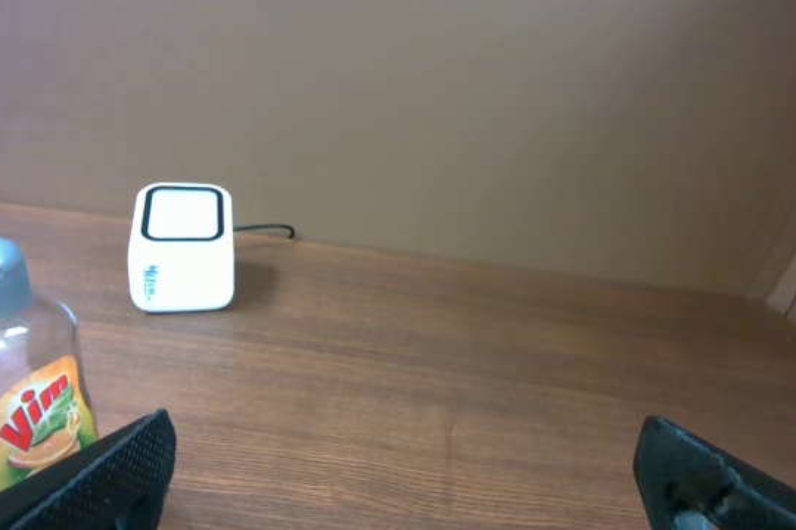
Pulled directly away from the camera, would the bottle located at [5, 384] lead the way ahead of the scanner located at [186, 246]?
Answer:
no
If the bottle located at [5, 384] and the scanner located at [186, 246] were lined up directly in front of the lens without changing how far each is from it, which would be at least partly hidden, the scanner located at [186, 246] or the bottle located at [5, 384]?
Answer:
the scanner
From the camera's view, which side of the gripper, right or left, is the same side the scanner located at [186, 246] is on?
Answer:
left
